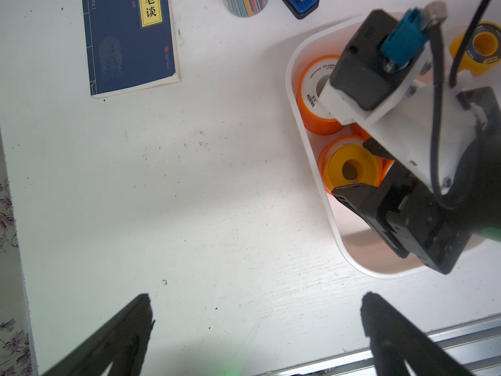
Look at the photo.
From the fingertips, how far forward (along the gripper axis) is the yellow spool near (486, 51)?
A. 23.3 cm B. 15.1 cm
A. 23.3 cm
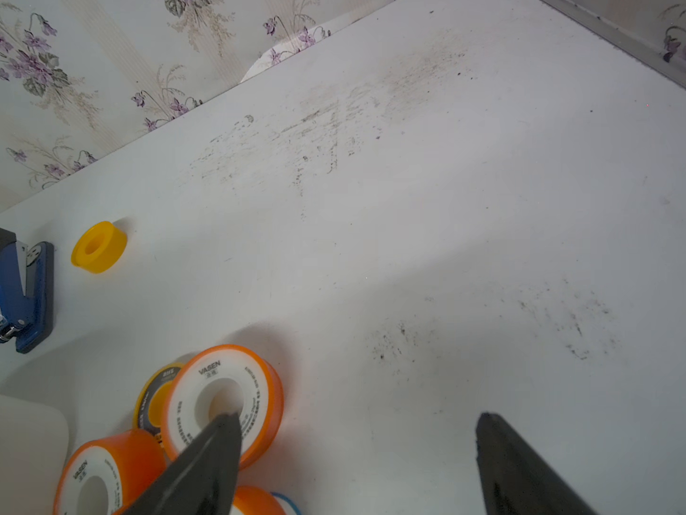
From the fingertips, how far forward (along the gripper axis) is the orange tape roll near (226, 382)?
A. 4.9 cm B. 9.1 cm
B. 9.1 cm
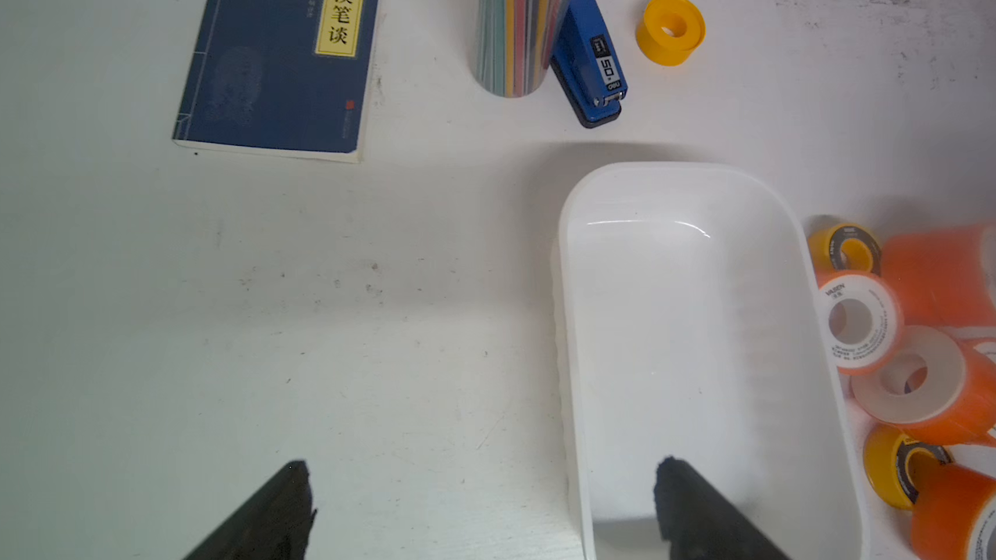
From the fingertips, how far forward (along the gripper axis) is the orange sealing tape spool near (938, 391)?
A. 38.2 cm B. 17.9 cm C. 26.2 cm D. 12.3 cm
D. 12.3 cm
